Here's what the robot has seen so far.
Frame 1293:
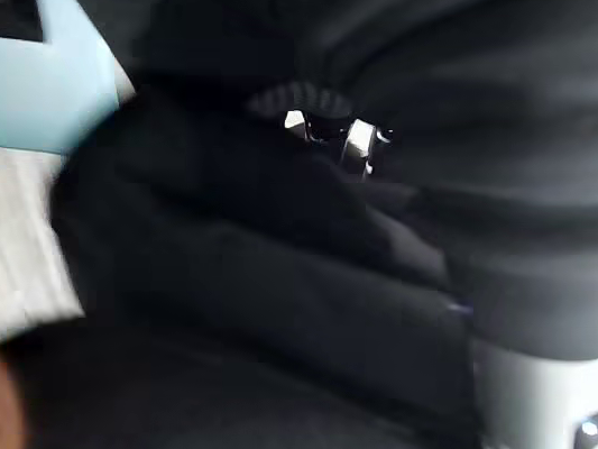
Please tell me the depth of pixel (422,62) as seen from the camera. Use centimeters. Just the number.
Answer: 6.3
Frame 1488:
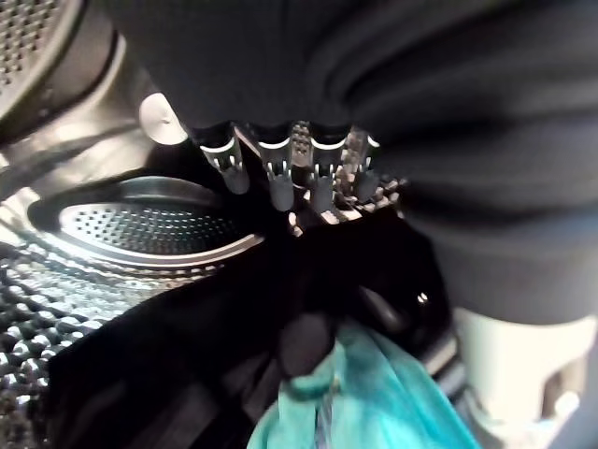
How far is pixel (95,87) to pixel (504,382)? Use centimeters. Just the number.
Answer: 40.5
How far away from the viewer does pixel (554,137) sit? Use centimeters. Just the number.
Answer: 4.6
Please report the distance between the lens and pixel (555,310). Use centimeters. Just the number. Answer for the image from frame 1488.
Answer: 7.1
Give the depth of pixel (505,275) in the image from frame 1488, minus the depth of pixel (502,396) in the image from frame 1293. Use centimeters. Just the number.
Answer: -5.2
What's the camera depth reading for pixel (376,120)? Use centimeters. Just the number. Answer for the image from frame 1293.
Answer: 7.7
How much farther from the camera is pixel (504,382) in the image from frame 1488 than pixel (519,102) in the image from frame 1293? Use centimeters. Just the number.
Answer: 2.5
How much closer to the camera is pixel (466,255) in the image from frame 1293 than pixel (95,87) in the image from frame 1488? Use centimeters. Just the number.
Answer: 22.9
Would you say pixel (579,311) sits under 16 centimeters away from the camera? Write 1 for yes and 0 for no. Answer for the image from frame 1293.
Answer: 1
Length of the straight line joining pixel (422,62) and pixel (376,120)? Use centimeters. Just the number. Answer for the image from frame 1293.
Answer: 1.6
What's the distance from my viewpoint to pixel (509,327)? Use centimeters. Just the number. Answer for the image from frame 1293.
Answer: 7.7
